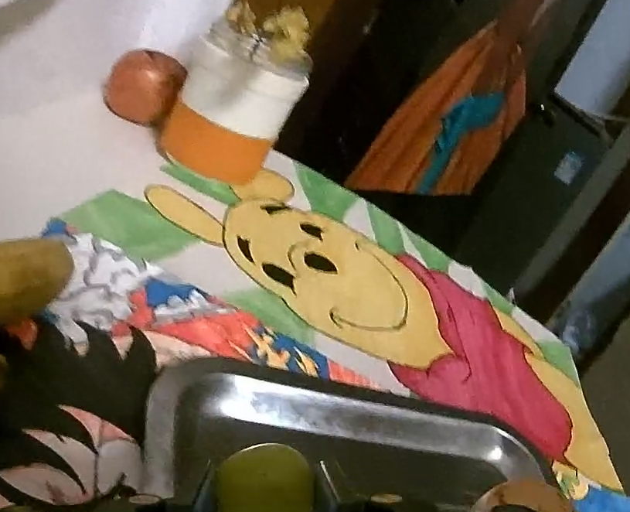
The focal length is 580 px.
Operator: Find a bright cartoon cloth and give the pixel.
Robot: (338, 280)
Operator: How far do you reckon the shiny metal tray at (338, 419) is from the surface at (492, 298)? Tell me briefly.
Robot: Best guess: 293 millimetres.
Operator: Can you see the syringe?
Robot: no
